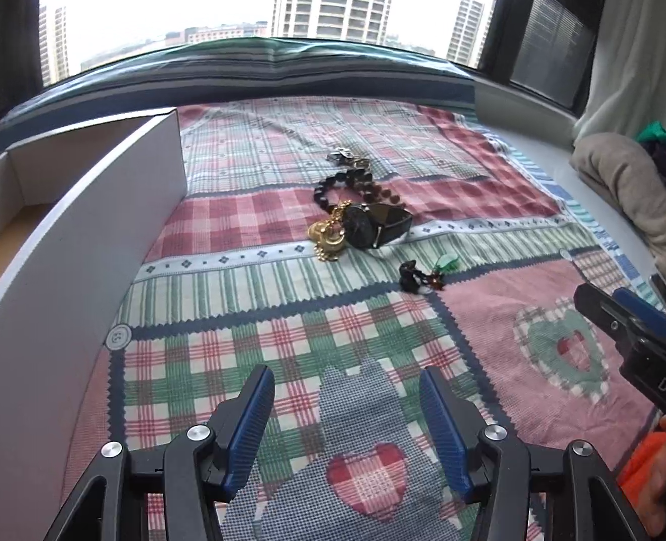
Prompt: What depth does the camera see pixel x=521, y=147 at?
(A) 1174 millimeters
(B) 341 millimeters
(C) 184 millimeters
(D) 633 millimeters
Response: D

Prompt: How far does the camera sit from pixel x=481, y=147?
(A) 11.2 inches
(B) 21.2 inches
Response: B

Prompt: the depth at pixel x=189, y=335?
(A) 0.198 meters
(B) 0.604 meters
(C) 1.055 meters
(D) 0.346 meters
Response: A

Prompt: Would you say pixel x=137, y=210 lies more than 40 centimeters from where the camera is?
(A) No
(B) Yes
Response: A

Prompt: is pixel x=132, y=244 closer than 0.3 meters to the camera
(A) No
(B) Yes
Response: B

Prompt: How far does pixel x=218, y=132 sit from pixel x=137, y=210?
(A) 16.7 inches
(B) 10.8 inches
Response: B

